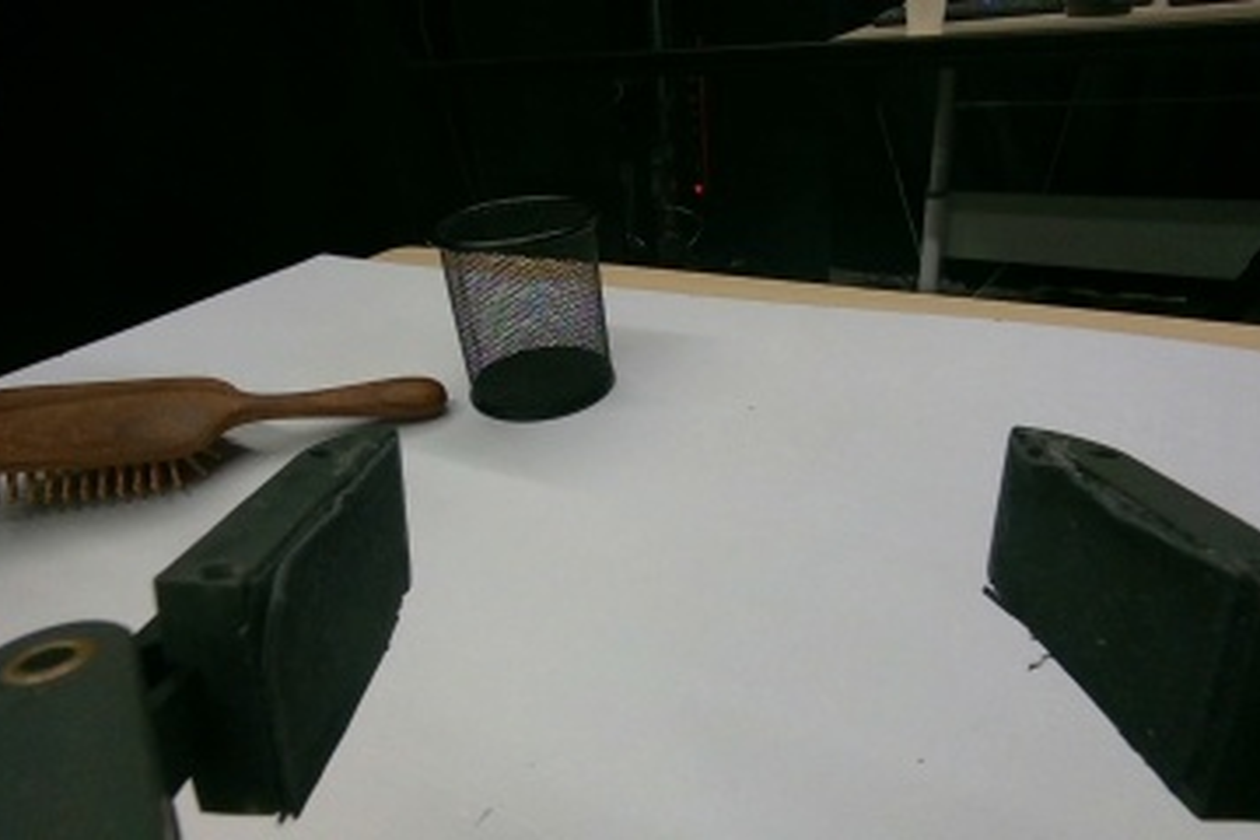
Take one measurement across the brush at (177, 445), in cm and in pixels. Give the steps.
Physical size ≈ 5.3 cm
Edges: (173, 380), (180, 485)
Apparent size = √((180 − 173)² + (485 − 380)²) = 105 px
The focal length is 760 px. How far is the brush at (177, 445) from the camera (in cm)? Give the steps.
Distance = focal length × physical size ÷ apparent size = 760 × 5.3 ÷ 105 = 38.4 cm
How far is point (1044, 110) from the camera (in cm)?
171.2
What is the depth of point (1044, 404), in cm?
36.6
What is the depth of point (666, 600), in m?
0.28
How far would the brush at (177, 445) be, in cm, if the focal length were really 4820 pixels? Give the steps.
Distance = focal length × physical size ÷ apparent size = 4820 × 5.3 ÷ 105 = 243.3 cm
